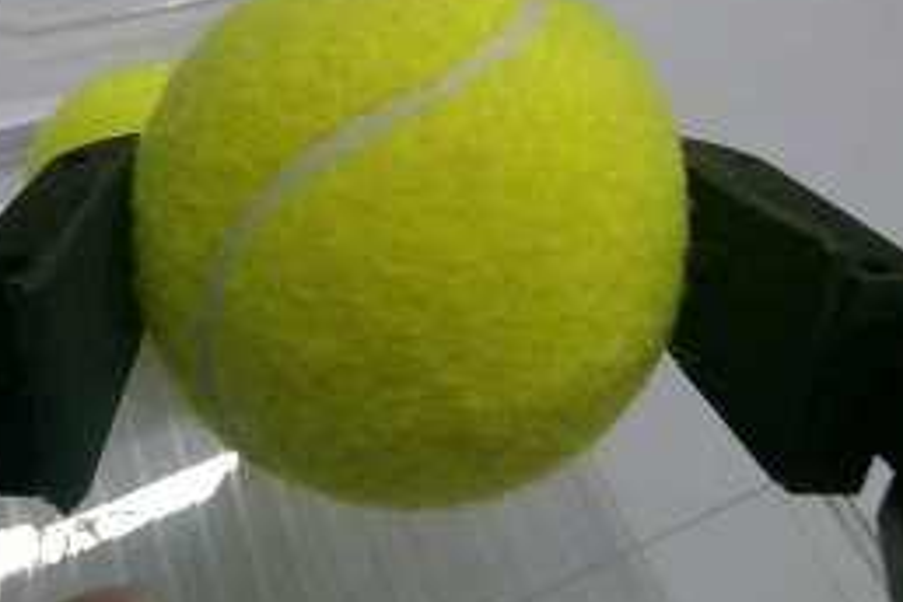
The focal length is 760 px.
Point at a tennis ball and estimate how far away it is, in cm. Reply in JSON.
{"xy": [407, 176], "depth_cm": 7.6}
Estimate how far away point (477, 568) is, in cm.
18.7
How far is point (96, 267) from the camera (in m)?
0.088
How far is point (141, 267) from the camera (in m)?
0.095
